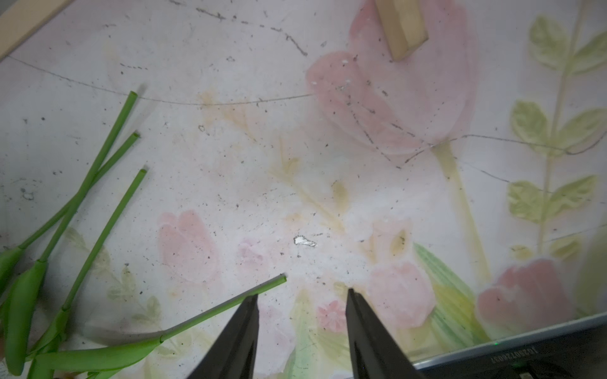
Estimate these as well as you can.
For the arm to point straight at the stem @ (137, 179), its up/down shift in the gripper's own frame is 1.4 centimeters up.
The axial distance from the jaws to the stem @ (137, 179) is 9.3 centimeters.
The side offset from the fingertips to the stem @ (137, 179) works out to 13.4 centimeters left.
